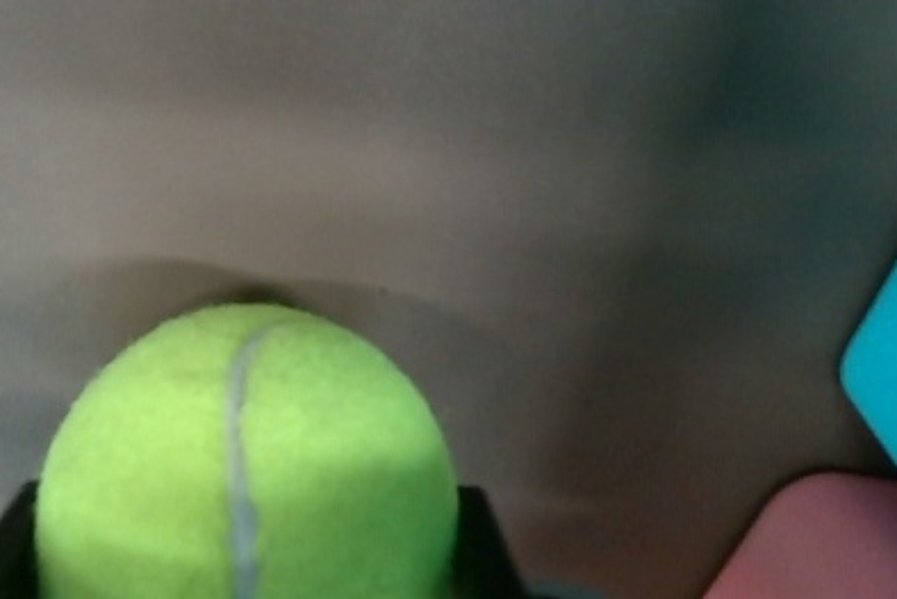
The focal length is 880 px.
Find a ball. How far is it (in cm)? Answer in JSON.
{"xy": [249, 506], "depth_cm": 11.7}
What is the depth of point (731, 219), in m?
0.168
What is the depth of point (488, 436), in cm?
19.5
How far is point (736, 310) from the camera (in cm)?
18.0
